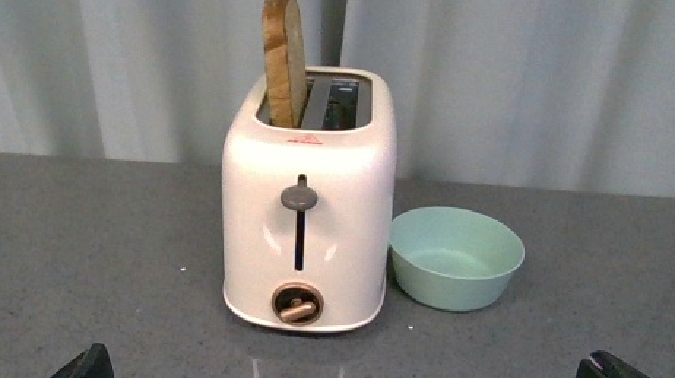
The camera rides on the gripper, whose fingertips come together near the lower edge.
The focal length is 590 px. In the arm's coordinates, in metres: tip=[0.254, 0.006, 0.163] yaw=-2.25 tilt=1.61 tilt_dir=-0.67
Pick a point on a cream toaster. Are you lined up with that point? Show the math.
Cream toaster: pixel (309, 190)
Going straight down, the gripper lands: below the picture
Gap right in the picture ≈ 0.007 m
Gap up in the picture ≈ 0.263 m
Picture right, in the arm's axes = (cos(yaw), sin(yaw)) = (cos(-2.25), sin(-2.25)) = (-0.628, -0.778)
Picture up, in the arm's axes = (-sin(yaw), cos(yaw)) = (0.778, -0.628)
Move = gap right · picture right + gap up · picture up = 0.007 · (-0.628, -0.778) + 0.263 · (0.778, -0.628) = (0.200, -0.171) m
Goal = tip + move = (0.254, 0.006) + (0.200, -0.171) = (0.454, -0.165) m
Distance to move = √(0.200² + (-0.171)²) = 0.263 m
Lined up (within 0.02 m)? 0.263 ≥ 0.02, so no
